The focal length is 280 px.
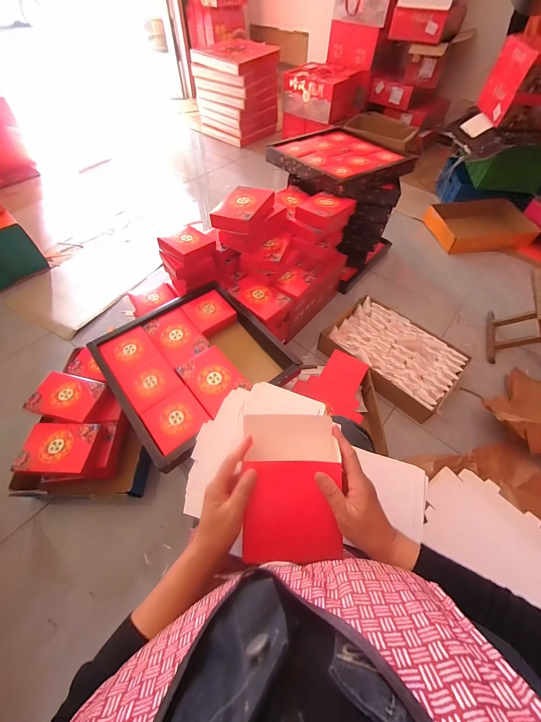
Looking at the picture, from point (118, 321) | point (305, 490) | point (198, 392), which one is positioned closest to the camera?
point (305, 490)

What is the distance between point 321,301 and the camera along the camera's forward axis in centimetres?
117.0

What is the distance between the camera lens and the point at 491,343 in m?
1.14

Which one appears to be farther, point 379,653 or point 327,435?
point 327,435

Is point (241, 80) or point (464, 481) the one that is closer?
point (464, 481)

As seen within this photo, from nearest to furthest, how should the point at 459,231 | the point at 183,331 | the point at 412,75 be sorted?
the point at 183,331, the point at 459,231, the point at 412,75

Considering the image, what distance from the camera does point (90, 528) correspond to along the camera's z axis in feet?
2.52

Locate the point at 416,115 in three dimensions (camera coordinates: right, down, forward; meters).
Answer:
(1.103, -1.852, 2.084)

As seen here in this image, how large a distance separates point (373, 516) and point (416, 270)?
154.8 cm

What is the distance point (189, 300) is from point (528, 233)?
188.0cm

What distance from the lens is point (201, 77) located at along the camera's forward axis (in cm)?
205.7

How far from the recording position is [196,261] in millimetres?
894

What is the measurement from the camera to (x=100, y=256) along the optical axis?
1551mm

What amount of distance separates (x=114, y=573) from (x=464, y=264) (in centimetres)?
202.9

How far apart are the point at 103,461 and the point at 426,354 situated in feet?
3.65

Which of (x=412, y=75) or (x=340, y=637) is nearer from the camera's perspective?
(x=340, y=637)

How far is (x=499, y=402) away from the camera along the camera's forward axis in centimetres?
95.5

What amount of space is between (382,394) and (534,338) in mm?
613

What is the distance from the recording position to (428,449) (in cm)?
91.5

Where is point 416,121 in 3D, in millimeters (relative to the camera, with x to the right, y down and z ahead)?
(1098, -1799, 2070)

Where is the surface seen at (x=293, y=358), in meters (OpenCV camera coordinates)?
(0.064, -0.007, 0.755)

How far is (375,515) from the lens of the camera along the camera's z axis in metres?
0.33

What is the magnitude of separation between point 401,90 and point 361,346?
2207mm
